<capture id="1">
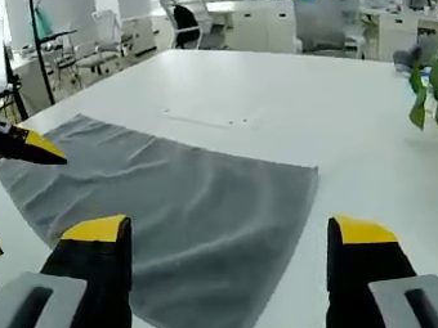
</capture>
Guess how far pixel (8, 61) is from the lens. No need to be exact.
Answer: I'd say 81cm.
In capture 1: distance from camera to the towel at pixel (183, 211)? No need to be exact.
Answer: That's 43cm.
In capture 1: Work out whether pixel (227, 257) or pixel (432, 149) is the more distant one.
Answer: Pixel (432, 149) is the more distant one.
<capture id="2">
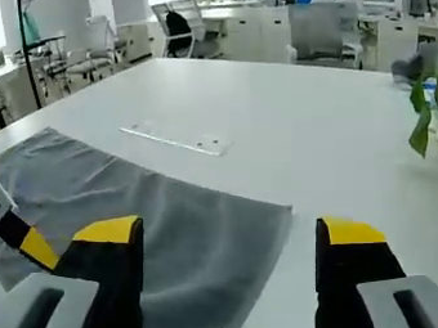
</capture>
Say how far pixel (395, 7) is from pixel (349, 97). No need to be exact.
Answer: Around 310cm.
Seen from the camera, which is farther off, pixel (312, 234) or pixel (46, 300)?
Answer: Pixel (312, 234), by depth.
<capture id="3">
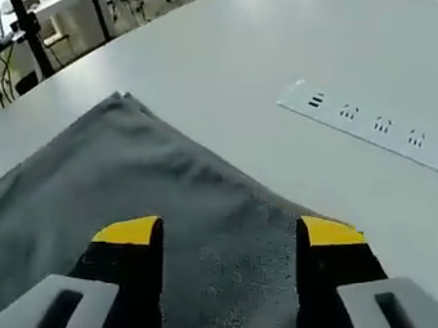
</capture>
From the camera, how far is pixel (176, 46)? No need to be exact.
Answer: Maybe 46cm.
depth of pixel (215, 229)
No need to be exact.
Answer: Close to 22cm.
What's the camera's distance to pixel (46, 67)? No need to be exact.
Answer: 65cm from the camera.
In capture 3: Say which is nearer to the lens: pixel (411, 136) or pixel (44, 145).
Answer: Should be pixel (411, 136).
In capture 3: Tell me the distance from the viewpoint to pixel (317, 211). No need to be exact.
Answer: Around 21cm.
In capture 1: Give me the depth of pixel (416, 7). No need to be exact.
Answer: It's 215cm away.
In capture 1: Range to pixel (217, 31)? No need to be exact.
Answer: 287cm, roughly.
